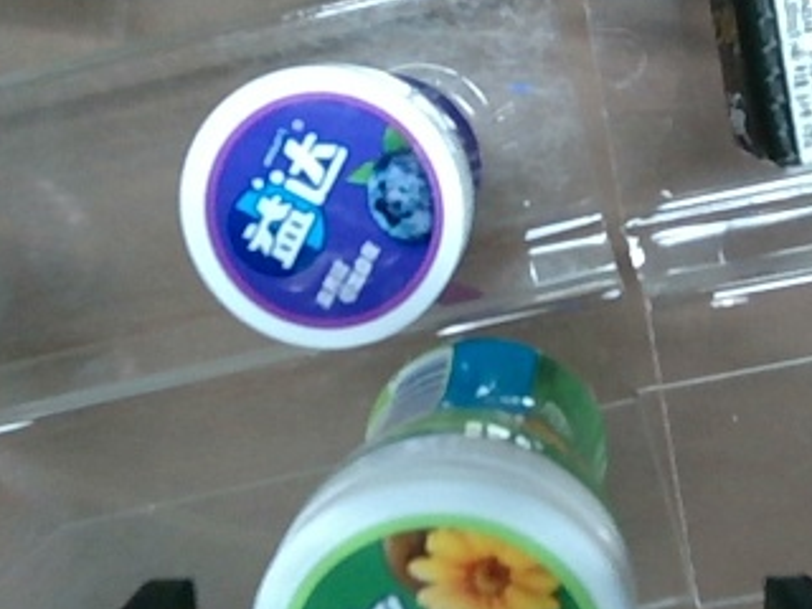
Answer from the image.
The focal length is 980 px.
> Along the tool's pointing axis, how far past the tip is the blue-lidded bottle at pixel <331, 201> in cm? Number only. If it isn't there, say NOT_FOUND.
3.7
